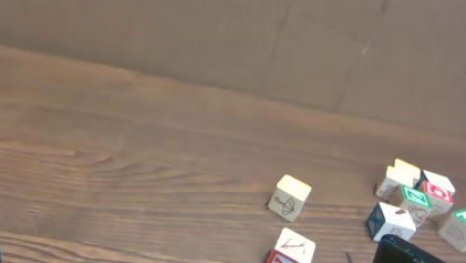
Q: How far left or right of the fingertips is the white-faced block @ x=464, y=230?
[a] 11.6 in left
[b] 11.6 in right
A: b
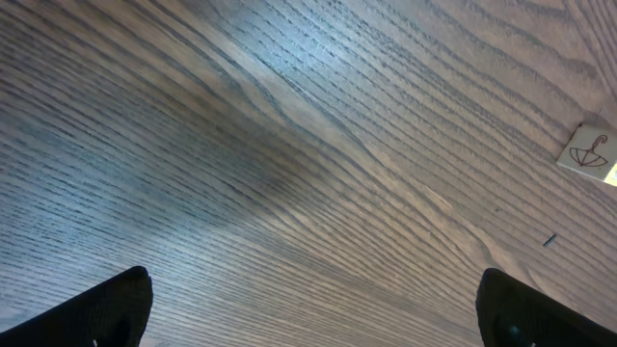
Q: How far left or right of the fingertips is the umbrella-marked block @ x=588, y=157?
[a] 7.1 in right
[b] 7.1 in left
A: a
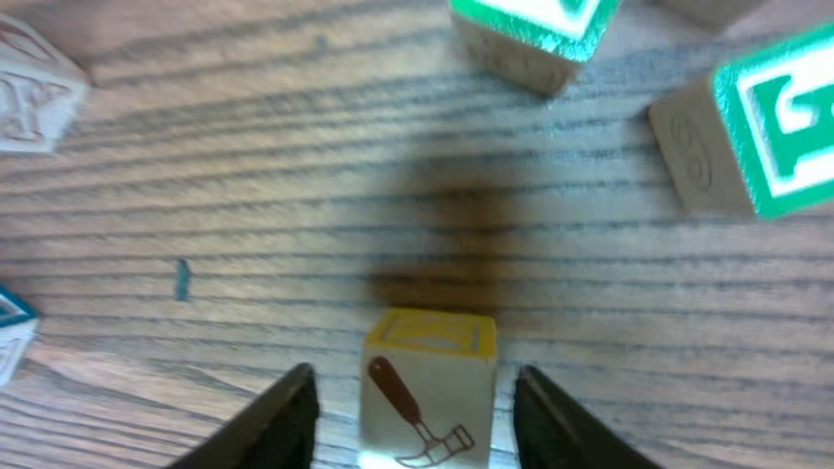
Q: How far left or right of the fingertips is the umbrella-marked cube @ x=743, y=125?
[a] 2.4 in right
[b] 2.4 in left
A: a
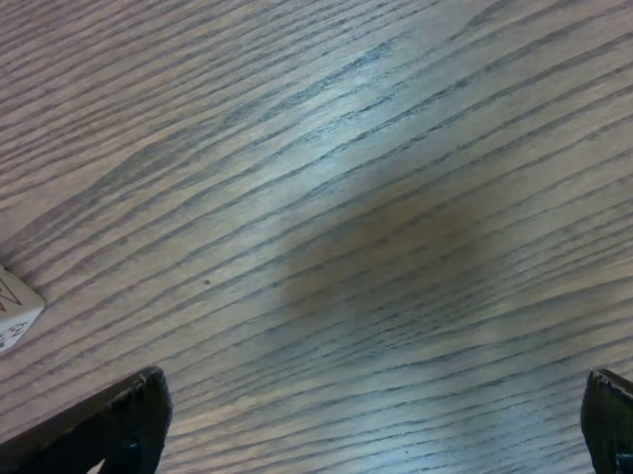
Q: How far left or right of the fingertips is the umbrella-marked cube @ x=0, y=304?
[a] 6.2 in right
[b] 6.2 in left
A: b
